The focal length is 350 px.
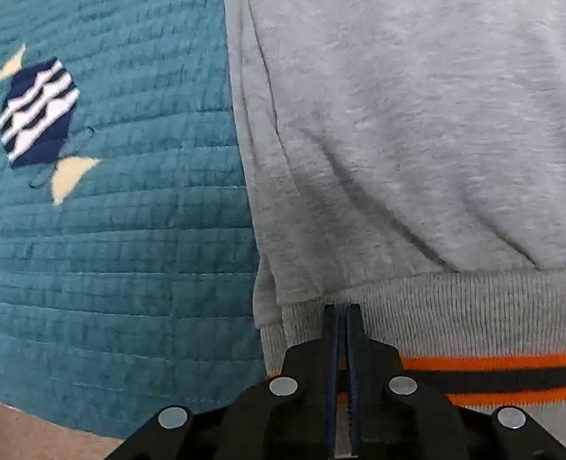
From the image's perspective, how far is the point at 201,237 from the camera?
15.2 cm

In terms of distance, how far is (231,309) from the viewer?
0.473 ft

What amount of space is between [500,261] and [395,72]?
0.278ft

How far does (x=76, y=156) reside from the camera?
0.561 ft

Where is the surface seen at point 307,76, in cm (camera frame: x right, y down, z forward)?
(0.8, -6.5, 13.7)

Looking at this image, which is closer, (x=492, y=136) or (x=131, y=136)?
(x=492, y=136)

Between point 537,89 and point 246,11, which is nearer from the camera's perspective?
point 537,89

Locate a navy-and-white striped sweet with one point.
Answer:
[39, 116]

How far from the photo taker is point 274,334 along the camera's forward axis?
0.133m

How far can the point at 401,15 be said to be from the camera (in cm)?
12.8

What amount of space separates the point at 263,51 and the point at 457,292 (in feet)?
0.432

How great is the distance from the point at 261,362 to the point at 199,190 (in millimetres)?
80

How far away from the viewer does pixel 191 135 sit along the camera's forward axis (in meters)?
0.162

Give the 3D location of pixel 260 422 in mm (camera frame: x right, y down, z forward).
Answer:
(-6, 41, 67)

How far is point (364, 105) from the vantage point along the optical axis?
0.128 meters

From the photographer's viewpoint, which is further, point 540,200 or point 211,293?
point 211,293

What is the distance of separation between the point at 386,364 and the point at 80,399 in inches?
6.24

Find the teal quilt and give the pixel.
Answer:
(112, 218)

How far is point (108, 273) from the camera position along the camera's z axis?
0.155 metres
